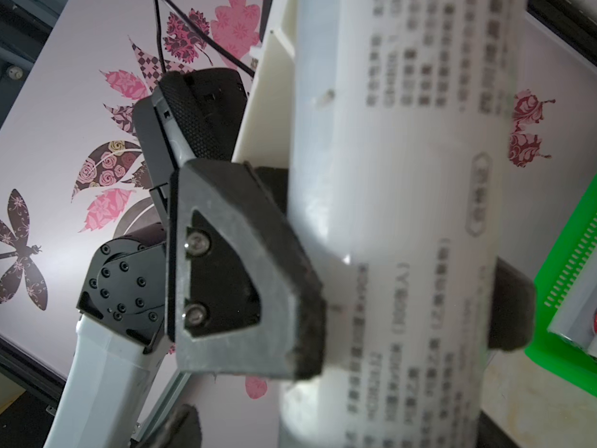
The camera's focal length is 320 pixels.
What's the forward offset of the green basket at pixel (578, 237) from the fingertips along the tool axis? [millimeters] 296 millimeters
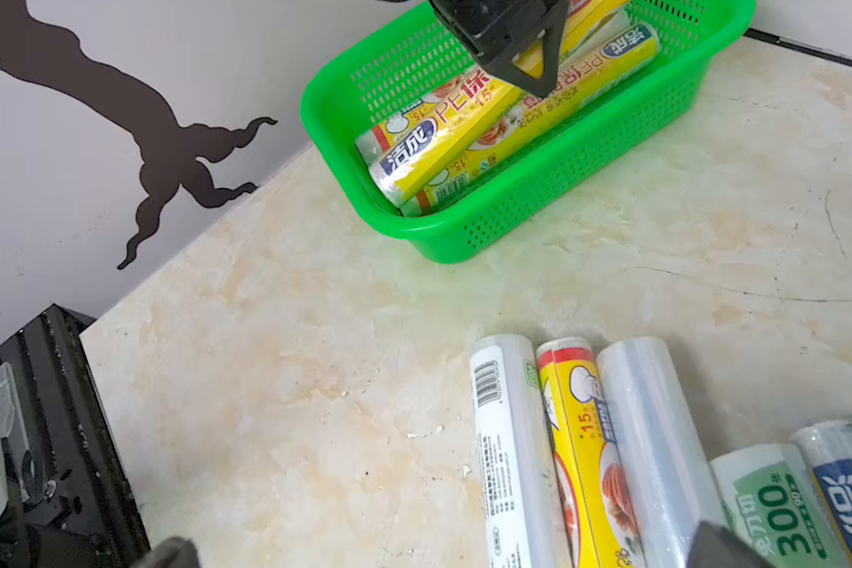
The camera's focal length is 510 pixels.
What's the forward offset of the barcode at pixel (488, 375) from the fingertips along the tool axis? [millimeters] 220 millimeters
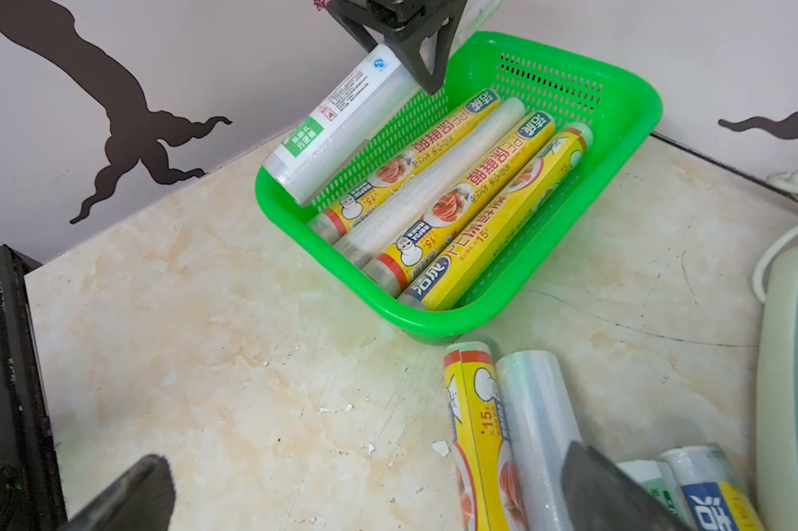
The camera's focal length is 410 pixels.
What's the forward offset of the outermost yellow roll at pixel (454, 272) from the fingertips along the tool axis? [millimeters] 252 millimeters
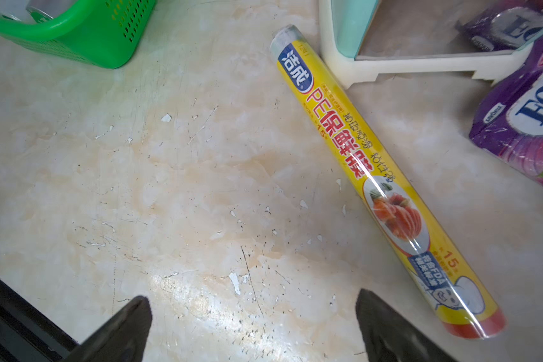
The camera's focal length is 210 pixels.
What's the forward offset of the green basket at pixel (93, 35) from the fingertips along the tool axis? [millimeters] 219 millimeters
